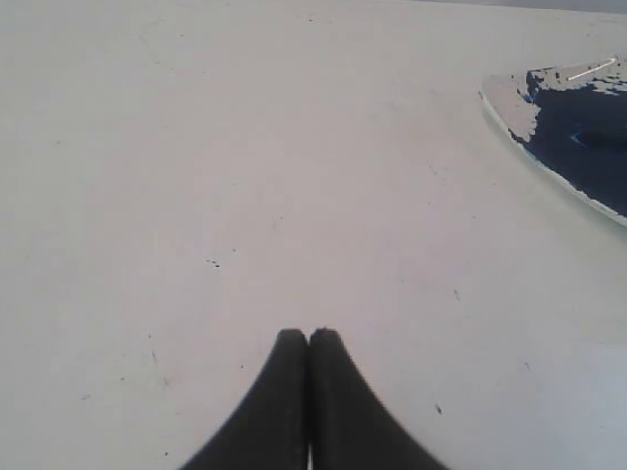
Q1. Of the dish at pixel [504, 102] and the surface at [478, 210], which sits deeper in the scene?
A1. The dish at pixel [504, 102], by depth.

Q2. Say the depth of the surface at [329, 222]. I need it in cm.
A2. About 36.2 centimeters.

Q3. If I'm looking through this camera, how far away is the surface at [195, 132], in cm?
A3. Approximately 42.2 centimeters.

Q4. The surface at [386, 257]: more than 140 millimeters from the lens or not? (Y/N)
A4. Y

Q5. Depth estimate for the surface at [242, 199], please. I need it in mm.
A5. Somewhere near 371 millimeters.

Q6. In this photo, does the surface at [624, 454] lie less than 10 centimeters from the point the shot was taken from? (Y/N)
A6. N

